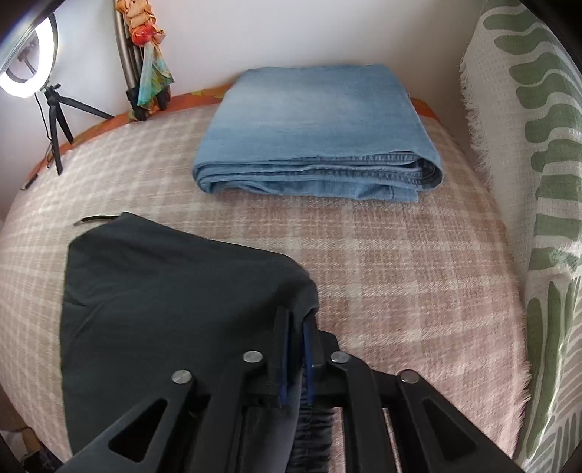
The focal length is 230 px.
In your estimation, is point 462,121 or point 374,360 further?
point 462,121

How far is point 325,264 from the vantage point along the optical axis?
0.183 m

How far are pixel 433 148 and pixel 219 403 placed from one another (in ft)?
0.827

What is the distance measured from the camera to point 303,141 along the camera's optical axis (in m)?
0.200

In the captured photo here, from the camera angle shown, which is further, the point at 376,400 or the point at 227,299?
the point at 227,299

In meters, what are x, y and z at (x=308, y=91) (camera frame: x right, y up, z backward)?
(0.022, 0.188, -0.252)

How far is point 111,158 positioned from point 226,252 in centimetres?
28.8

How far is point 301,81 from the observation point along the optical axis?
0.267 m

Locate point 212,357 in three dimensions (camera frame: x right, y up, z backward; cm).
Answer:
(-5.0, -7.6, -12.5)

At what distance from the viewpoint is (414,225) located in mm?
200

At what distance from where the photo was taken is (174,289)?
14.5 centimetres

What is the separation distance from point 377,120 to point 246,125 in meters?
0.138

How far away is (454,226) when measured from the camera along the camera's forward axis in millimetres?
201

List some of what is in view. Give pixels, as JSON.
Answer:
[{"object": "colourful cloth", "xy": [148, 58]}, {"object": "green-leaf patterned throw", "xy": [541, 217]}, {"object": "tripod", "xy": [53, 99]}]

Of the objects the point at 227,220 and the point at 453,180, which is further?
the point at 453,180

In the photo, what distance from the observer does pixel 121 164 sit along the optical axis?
9.91 inches

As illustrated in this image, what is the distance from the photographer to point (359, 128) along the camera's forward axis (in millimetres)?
206

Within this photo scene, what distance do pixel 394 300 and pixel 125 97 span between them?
565 millimetres
